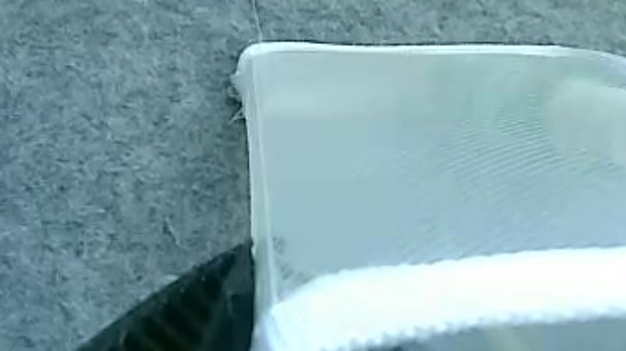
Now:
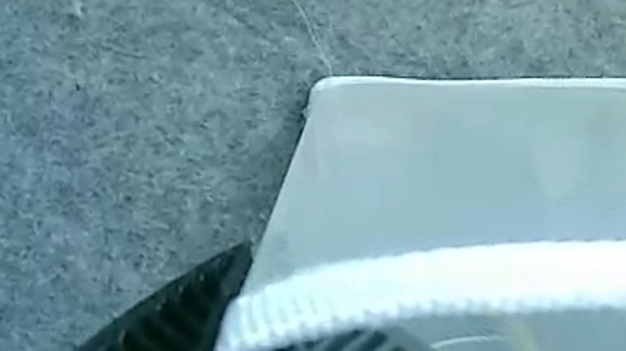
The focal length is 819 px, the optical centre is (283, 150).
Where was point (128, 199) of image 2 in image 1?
[61, 188]
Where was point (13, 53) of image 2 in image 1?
out of view
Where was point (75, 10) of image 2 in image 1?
out of view
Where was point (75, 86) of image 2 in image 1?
out of view
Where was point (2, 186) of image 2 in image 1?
out of view
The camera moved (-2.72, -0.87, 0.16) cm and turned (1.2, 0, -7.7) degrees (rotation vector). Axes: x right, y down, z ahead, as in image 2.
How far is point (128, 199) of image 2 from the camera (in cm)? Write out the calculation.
Same point in image 1: (61, 188)
Lens distortion: small
With the camera's turn undone = (61, 188) rotated by (-1.2, 0, 7.7) degrees = (57, 175)
Disparity in x = 57 − 128 = -71 px
Pixels from centre = 57 − 283 = -226 px
Depth = (focal length × move right − pixels from centre × move ahead) / disparity = (819 × (-2.72) − (-226) × 0.16) / (-71) = (-2227.68 − (-36.16)) / (-71) = -2191.52 / (-71) = 30.9 cm
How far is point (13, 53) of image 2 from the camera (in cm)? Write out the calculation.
Same point in image 1: out of view, so can't triangulate
Estimated depth ≈ 30.9 cm
